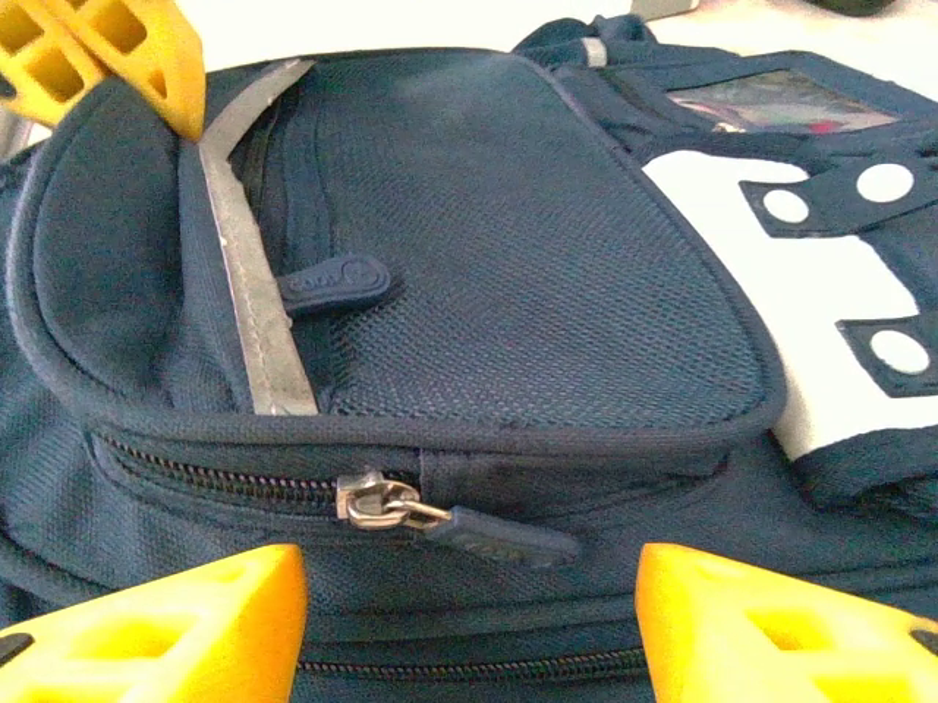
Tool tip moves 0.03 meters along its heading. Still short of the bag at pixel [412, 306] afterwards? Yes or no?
yes
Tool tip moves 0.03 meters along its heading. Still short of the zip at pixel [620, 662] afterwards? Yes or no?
no
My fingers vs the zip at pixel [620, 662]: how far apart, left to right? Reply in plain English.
The lateral move that lines the hand up with the zip at pixel [620, 662] is 0.03 meters right.
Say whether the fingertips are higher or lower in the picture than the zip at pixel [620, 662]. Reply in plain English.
In the picture, the fingertips appear higher than the zip at pixel [620, 662].
